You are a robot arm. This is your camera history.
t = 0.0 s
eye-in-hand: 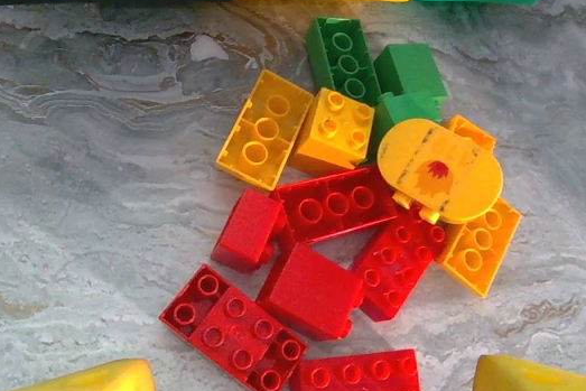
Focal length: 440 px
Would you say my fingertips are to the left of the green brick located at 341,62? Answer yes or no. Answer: Yes.
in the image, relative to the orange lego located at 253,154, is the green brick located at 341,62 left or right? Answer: right
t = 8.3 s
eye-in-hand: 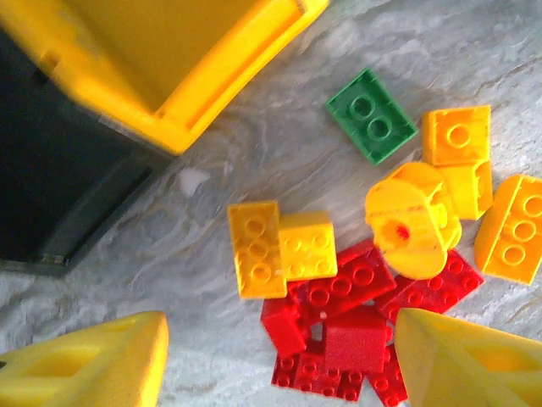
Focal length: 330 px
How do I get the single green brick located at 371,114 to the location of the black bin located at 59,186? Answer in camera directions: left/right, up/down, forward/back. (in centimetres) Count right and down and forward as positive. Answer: (-21.2, +4.1, +4.0)
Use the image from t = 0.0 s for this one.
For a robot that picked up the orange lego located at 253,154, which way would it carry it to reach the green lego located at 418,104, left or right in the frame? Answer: right
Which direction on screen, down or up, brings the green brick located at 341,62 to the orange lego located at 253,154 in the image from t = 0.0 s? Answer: down
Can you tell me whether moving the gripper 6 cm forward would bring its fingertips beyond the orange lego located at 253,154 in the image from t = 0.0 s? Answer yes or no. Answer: No.
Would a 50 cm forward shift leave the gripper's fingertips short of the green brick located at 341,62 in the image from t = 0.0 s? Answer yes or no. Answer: No.
